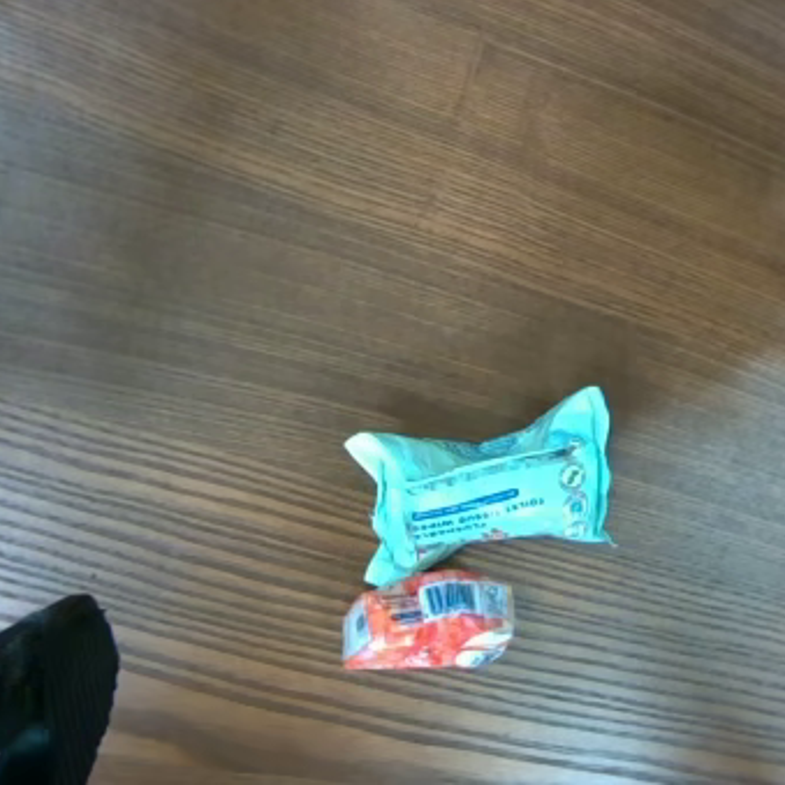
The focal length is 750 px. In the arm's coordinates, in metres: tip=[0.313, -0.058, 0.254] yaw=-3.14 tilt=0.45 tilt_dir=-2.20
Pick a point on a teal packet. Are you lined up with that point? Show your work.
Teal packet: pixel (517, 485)
Going straight down, the gripper lands at: (333, 387)
Error right in the picture ≈ 0.078 m
Error up in the picture ≈ -0.041 m
Picture right, in the arm's axes = (cos(yaw), sin(yaw)) = (cos(-3.14), sin(-3.14)) = (-1.000, -0.002)
Picture up, in the arm's axes = (-sin(yaw), cos(yaw)) = (0.002, -1.000)
Move = error right × picture right + error up × picture up = 0.078 × (-1.000, -0.002) + (-0.041) × (0.002, -1.000) = (-0.078, 0.041) m
Target = tip + move = (0.313, -0.058) + (-0.078, 0.041) = (0.235, -0.017) m
Distance to move = √((-0.078)² + 0.041²) = 0.088 m
Lined up (within 0.02 m)? 0.088 ≥ 0.02, so no
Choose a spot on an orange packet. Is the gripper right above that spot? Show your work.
Orange packet: pixel (434, 621)
Going straight down, the gripper lands at: (333, 387)
Error right in the picture ≈ 0.040 m
Error up in the picture ≈ -0.100 m
Picture right, in the arm's axes = (cos(yaw), sin(yaw)) = (cos(-3.14), sin(-3.14)) = (-1.000, -0.002)
Picture up, in the arm's axes = (-sin(yaw), cos(yaw)) = (0.002, -1.000)
Move = error right × picture right + error up × picture up = 0.040 × (-1.000, -0.002) + (-0.100) × (0.002, -1.000) = (-0.040, 0.100) m
Target = tip + move = (0.313, -0.058) + (-0.040, 0.100) = (0.273, 0.042) m
Distance to move = √((-0.040)² + 0.100²) = 0.108 m
Lined up (within 0.02 m)? 0.108 ≥ 0.02, so no
